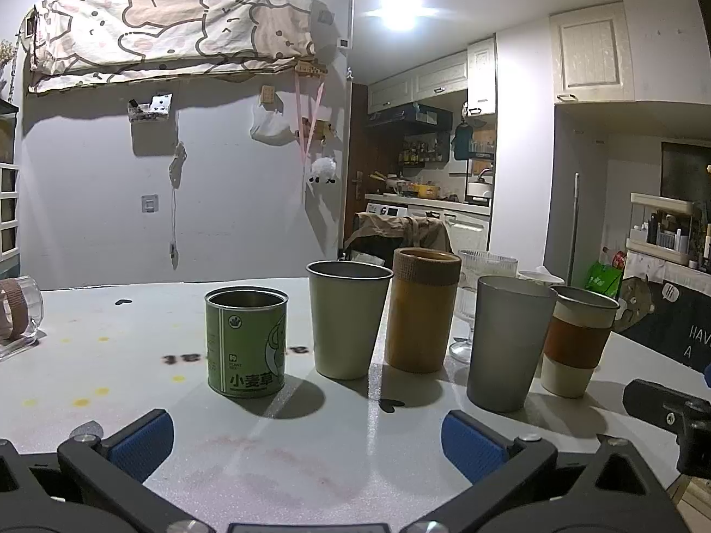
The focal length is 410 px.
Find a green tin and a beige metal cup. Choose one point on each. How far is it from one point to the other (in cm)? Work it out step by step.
Green tin: pixel (246, 320), depth ≈ 33.7 cm
Beige metal cup: pixel (349, 293), depth ≈ 36.7 cm
Gap in the image plane ≈ 9.2 cm
Depth gap = 36.7 - 33.7 = 3.0 cm
Distance = √(gap in the image plane² + depth gap²) = √(9.2² + 3.0²) = 9.7 cm
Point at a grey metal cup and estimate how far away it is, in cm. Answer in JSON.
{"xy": [512, 310], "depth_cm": 31.3}
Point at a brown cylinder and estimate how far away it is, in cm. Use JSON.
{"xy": [424, 276], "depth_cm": 39.4}
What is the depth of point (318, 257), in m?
1.481
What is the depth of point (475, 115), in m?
2.119
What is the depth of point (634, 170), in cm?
156.1
